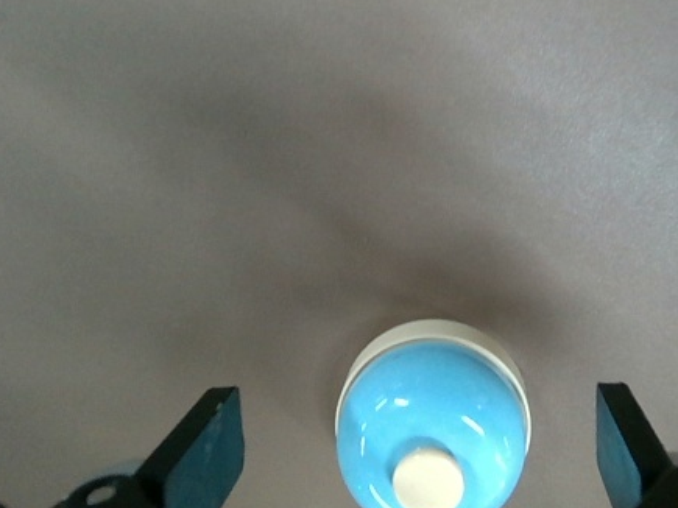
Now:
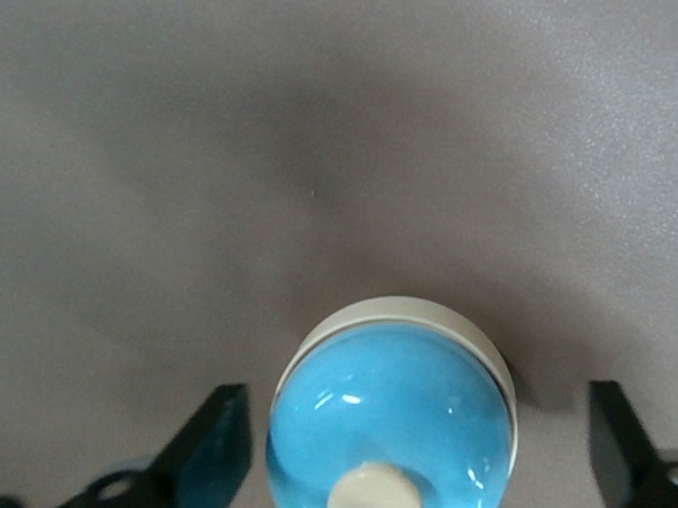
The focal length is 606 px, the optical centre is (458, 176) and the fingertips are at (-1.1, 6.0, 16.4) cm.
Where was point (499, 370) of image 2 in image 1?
[513, 373]
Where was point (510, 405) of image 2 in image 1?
[523, 403]
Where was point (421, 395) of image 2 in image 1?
[457, 397]
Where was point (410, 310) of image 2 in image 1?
[445, 331]
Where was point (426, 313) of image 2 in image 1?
[457, 332]
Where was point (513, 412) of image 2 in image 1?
[525, 408]
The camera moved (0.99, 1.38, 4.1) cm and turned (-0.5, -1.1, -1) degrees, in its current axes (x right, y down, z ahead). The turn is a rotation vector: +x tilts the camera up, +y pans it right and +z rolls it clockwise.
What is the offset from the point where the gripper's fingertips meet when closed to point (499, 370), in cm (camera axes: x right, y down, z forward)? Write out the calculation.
Same point in image 1: (513, 373)
Lens distortion: small
Without the rotation = (513, 373) rotated by (0.5, 1.1, 1) degrees = (521, 369)
Parallax in x = 521 − 499 = 22 px
Pixels from centre = 521 − 458 = 63 px
Depth = (focal length × move right − pixels from centre × move ahead) / parallax = (606 × 0.99 − 63 × 4.1) / 22 = (599.94 − 258.3) / 22 = 341.64 / 22 = 15.5 cm
Right of the camera = (x − centre x) × depth / focal length = (499 − 458) × 15.5 / 606 = 1.0 cm
Down from the camera = (y − centre y) × depth / focal length = (370 − 176) × 15.5 / 606 = 5.0 cm
From the fingertips = (right, down, depth) − fingertips = (1.0, 5.0, 15.5) − (-1.1, 6.0, 16.4) = (2.1, -1.0, -0.9) cm
Is that point where the fingertips would close? maybe
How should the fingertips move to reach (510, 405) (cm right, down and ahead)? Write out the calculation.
Same point in image 1: (523, 403)
Lens distortion: small
Without the rotation = (523, 403) rotated by (0.5, 1.1, 1) degrees = (531, 399)
Parallax in x = 531 − 510 = 21 px
Pixels from centre = 531 − 458 = 73 px
Depth = (focal length × move right − pixels from centre × move ahead) / parallax = (606 × 0.99 − 73 × 4.1) / 21 = (599.94 − 299.3) / 21 = 300.64 / 21 = 14.3 cm
Right of the camera = (x − centre x) × depth / focal length = (510 − 458) × 14.3 / 606 = 1.2 cm
Down from the camera = (y − centre y) × depth / focal length = (405 − 176) × 14.3 / 606 = 5.4 cm
From the fingertips = (right, down, depth) − fingertips = (1.2, 5.4, 14.3) − (-1.1, 6.0, 16.4) = (2.3, -0.6, -2.1) cm
Is that point where the fingertips would close? maybe
